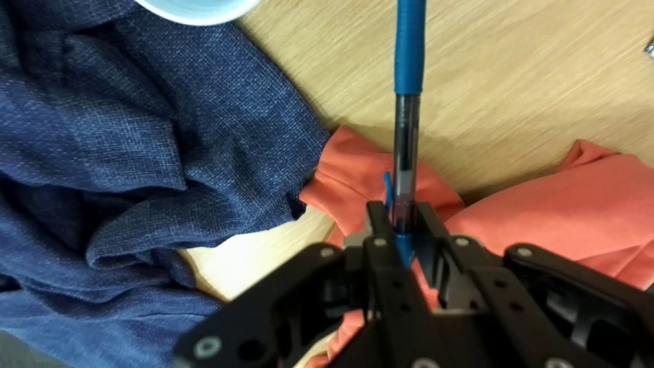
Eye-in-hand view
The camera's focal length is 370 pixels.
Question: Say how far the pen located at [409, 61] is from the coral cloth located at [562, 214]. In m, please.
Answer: 0.256 meters.

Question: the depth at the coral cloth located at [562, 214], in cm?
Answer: 32.0 centimeters.

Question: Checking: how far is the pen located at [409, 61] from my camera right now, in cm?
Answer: 14.1 centimeters.

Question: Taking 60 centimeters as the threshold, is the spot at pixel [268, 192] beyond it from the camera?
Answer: No.

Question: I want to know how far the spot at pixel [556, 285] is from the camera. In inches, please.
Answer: 4.2 inches.

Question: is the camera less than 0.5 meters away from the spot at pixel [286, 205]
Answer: Yes.

